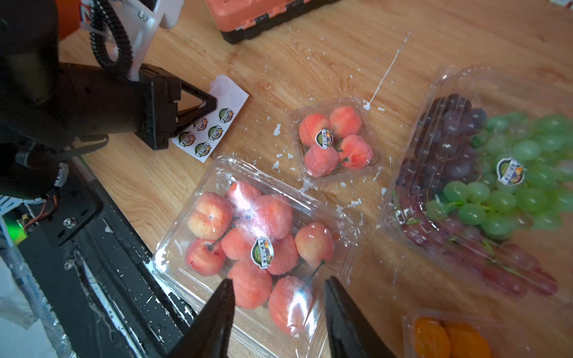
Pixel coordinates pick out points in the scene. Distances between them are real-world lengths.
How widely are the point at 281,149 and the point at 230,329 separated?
22.8 centimetres

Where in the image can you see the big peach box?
[248, 236]

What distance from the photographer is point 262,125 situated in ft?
1.02

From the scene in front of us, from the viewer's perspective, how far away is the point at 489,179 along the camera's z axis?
0.20 metres

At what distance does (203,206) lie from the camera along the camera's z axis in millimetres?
201

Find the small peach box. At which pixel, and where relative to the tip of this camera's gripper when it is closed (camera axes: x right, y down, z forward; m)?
(334,139), offset (0.067, -0.092, 0.155)

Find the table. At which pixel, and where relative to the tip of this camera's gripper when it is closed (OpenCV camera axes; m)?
(310,62), offset (0.051, -0.231, 0.249)

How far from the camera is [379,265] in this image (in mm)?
235

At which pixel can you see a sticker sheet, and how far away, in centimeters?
(230, 93), 33.0 centimeters

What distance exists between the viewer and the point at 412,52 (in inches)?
13.16

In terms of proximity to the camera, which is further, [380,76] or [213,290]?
[380,76]

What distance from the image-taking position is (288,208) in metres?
0.20

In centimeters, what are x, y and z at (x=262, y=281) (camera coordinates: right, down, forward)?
(-1.7, 9.7, 19.6)

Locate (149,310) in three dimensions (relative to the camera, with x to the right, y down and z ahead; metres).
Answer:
(-0.156, 0.151, 0.239)

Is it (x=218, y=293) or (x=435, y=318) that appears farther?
(x=435, y=318)

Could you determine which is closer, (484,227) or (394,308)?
(484,227)

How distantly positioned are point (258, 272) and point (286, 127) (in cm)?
19.4

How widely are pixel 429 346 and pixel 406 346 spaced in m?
0.02

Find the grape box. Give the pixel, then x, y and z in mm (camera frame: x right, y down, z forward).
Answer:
[480,173], at (199, -1, 198)

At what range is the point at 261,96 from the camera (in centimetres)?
32.8

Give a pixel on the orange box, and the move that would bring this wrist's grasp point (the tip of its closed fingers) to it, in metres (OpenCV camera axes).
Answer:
(450,337), offset (0.157, 0.091, 0.091)

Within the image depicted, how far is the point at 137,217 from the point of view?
0.28m

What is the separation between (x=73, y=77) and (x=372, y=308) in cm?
35.0
